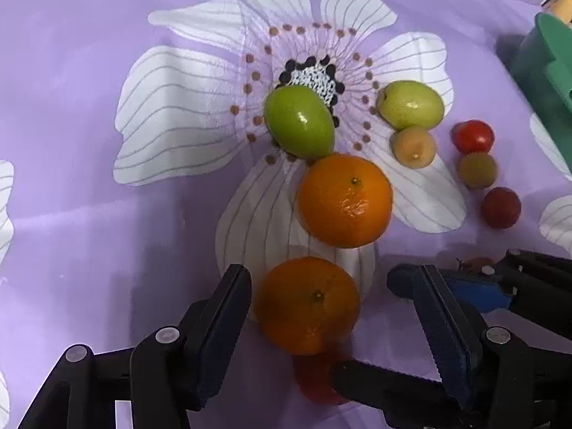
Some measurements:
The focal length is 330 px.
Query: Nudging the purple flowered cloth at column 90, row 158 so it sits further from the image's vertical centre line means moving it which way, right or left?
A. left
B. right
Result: A
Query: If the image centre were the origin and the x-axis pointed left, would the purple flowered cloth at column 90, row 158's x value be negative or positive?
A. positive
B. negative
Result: A
